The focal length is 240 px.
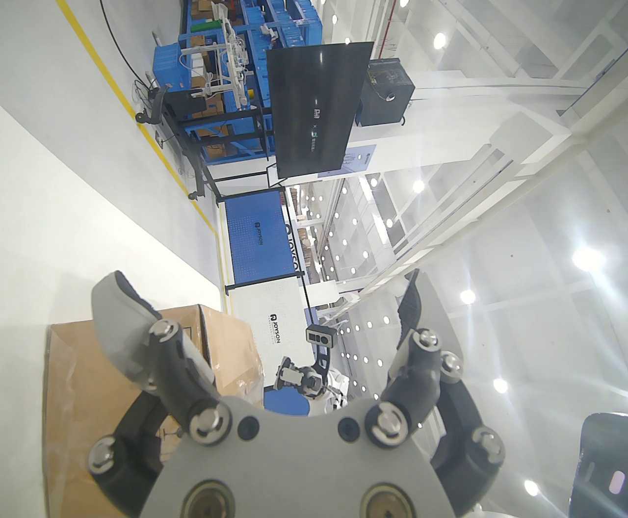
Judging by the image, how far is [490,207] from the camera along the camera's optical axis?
4076 mm

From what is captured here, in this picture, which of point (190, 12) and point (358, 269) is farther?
point (358, 269)

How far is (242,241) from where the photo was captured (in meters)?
3.46

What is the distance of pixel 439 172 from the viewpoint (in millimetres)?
4467

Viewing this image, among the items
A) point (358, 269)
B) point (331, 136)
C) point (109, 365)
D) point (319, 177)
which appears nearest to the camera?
point (109, 365)

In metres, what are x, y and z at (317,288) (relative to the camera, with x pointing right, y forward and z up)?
(0.429, 5.999, -0.636)

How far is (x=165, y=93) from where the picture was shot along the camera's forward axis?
181.9 cm

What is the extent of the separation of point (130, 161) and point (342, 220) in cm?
543.0

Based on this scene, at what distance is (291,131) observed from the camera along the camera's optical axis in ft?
7.50

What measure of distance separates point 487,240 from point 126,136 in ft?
17.55

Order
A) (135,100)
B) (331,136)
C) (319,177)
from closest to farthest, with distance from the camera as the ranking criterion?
(135,100) < (331,136) < (319,177)

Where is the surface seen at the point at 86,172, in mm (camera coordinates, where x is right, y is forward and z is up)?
(-1061, 1100, 448)

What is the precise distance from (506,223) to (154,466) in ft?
17.69

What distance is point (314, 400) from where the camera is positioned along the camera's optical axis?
51.0cm

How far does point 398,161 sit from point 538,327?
3.47 m

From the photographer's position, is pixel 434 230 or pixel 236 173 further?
pixel 434 230

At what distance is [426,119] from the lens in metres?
3.14

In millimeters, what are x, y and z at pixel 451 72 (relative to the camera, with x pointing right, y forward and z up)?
(2221, 3231, 2800)

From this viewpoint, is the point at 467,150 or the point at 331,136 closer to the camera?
the point at 331,136

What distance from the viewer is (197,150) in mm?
2531

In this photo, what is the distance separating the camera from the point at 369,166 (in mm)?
3606

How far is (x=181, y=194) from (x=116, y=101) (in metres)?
0.96

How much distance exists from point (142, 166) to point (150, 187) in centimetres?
15.4
